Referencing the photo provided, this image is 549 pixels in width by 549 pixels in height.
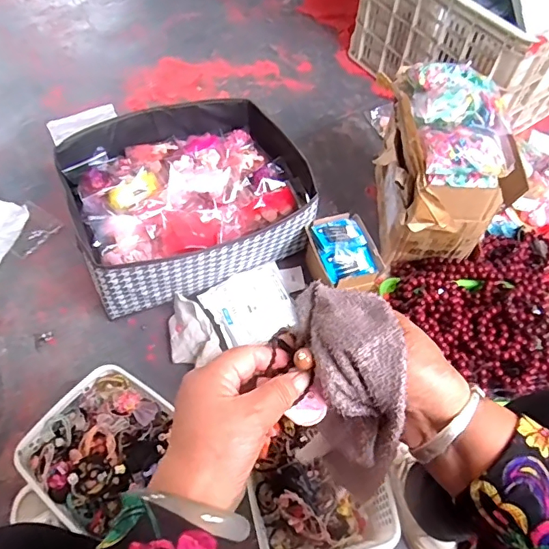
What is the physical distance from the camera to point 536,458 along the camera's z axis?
29.2 centimetres

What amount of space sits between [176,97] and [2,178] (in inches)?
18.07

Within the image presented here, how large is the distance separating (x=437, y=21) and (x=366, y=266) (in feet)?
2.121

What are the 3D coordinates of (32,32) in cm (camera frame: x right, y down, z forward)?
(-70.0, -70.0, 141.0)

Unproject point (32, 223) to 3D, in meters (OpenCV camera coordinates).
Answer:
(-0.502, -0.107, 1.011)

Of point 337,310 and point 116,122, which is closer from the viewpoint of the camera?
point 337,310

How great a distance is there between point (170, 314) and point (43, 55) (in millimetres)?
938

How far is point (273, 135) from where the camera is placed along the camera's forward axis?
3.179 feet

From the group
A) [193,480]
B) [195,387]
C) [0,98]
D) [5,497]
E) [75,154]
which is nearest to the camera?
[193,480]

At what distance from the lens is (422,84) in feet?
2.754

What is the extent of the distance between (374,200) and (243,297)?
40.3 centimetres

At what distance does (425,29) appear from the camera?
1.148 meters

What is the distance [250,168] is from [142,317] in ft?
1.180

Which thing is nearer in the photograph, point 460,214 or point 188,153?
point 460,214

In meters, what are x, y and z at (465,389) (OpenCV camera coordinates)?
(0.124, 0.075, 0.316)

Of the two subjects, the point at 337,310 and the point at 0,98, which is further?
the point at 0,98

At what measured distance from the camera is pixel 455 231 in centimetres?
85.6

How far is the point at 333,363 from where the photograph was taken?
31.8cm

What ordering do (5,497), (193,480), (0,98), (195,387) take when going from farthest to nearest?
(0,98)
(5,497)
(195,387)
(193,480)

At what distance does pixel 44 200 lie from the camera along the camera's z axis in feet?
3.386

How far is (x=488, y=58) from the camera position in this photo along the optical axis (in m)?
1.055

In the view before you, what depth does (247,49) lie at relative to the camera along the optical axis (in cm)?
140.6

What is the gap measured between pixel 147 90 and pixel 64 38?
381mm
